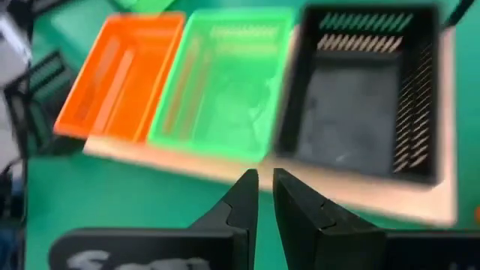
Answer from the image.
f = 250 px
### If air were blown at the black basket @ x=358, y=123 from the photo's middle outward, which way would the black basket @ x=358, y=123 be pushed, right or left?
right

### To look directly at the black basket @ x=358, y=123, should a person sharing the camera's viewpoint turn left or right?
right

